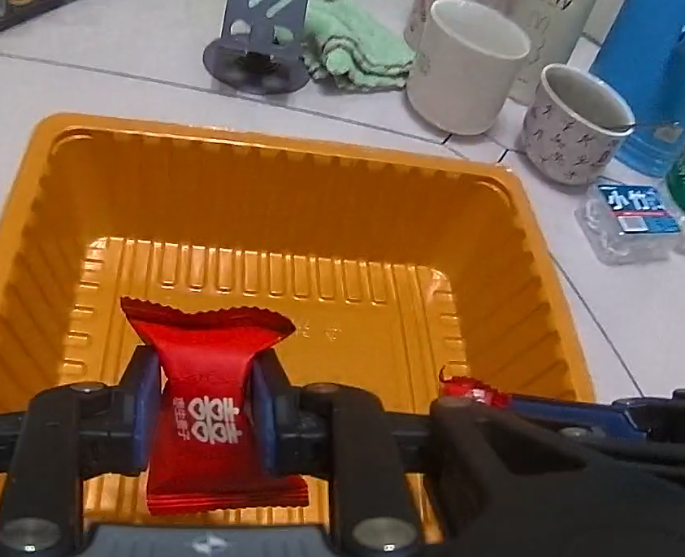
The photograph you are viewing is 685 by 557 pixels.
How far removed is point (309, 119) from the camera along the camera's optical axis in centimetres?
44.1

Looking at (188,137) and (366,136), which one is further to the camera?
(366,136)

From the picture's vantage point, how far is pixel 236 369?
14.2cm

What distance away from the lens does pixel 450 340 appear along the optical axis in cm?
34.8

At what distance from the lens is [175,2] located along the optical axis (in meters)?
0.502

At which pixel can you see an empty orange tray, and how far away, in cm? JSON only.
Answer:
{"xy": [29, 219], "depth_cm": 24.1}

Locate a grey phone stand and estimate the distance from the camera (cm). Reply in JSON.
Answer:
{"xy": [265, 23], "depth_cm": 40.9}

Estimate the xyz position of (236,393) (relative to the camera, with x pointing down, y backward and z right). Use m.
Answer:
(0.027, -0.139, -0.024)

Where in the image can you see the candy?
[468, 392]

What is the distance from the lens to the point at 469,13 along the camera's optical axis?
0.451 meters

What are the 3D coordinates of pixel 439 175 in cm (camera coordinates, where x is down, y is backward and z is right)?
(-5.6, -33.6, 5.5)

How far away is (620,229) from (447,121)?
15.8 cm

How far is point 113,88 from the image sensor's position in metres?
0.406

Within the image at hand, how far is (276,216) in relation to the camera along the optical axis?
334mm

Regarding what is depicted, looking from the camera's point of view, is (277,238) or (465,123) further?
(465,123)

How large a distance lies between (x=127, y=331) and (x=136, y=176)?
0.082 m

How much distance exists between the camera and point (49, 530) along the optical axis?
0.059 metres

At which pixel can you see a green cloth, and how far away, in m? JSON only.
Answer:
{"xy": [354, 48], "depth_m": 0.454}

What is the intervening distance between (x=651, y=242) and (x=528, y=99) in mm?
180

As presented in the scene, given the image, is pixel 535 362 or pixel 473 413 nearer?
pixel 473 413

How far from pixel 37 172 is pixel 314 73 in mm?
270
